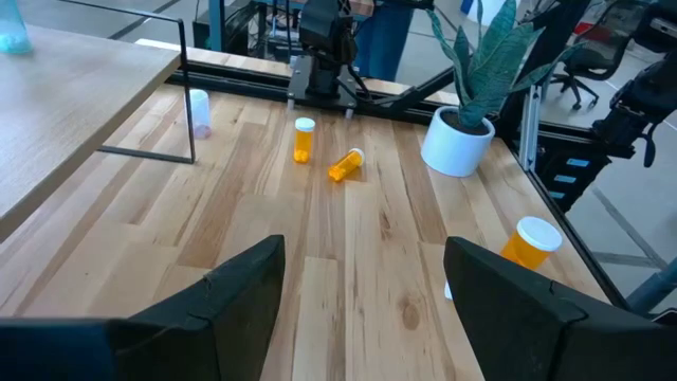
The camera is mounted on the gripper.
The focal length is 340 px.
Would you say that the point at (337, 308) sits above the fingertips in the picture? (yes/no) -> No.
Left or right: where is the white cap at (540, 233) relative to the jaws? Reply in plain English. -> The white cap at (540, 233) is positioned to the gripper's right.
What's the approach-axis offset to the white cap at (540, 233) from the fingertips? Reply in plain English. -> The forward distance from the fingertips along the gripper's axis to the white cap at (540, 233) is 0.241 m.
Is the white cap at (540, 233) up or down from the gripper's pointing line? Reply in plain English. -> In the gripper frame, the vertical direction toward the white cap at (540, 233) is down.
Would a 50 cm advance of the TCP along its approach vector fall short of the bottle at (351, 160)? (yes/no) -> No.
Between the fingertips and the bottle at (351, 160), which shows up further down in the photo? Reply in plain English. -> The fingertips are further down in the photo.
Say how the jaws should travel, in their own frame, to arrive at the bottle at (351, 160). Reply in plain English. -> In the gripper's frame, the offset from the fingertips to the bottle at (351, 160) is 0.004 m to the right, 0.070 m down and 0.389 m forward.
